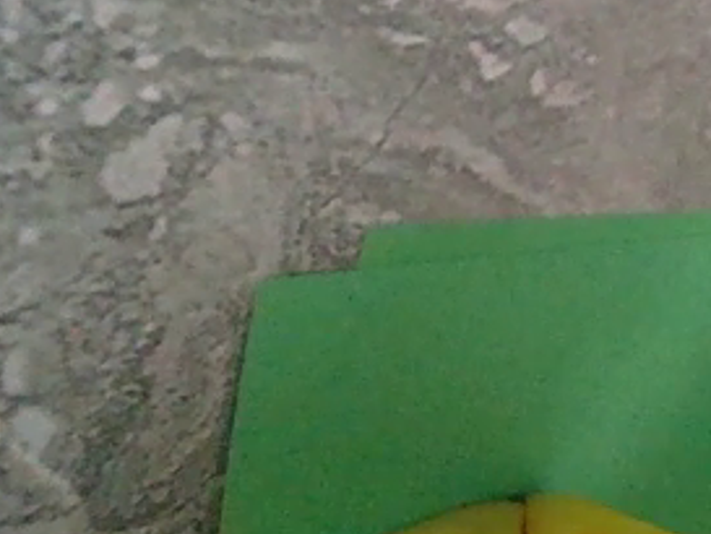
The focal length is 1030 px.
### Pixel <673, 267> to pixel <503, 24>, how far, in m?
Roughly 0.029 metres

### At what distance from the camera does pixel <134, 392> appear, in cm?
Roughly 6.5 centimetres

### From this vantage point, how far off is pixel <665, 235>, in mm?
Roughly 77 millimetres

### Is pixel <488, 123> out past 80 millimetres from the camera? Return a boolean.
False

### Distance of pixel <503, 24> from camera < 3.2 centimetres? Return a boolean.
False

